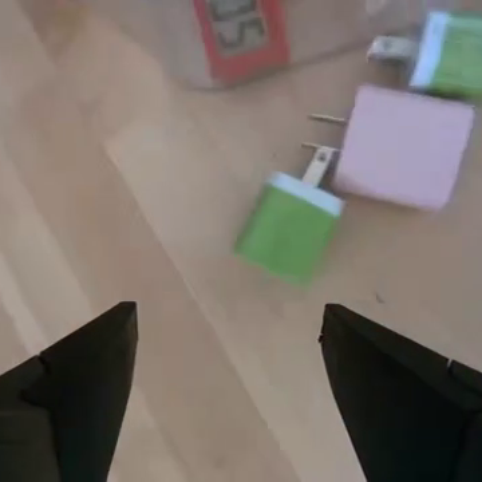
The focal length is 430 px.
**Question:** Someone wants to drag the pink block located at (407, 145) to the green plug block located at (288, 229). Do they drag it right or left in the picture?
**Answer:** left

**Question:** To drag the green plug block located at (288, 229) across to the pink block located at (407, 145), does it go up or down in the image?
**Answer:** up

